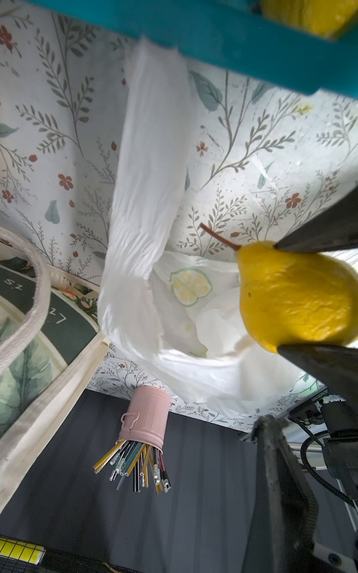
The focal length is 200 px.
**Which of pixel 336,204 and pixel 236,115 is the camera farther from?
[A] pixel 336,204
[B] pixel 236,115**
[B] pixel 236,115

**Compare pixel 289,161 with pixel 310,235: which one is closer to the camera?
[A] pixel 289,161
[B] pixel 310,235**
[B] pixel 310,235

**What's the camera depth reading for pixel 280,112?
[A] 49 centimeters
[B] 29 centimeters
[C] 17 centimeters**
[C] 17 centimeters

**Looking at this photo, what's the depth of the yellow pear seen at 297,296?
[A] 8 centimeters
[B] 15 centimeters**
[A] 8 centimeters

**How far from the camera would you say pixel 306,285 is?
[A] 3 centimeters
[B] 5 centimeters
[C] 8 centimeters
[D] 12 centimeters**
[C] 8 centimeters

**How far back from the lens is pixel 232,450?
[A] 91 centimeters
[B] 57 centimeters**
[B] 57 centimeters

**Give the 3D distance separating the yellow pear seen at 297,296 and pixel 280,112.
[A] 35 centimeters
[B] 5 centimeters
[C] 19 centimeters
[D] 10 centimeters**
[C] 19 centimeters

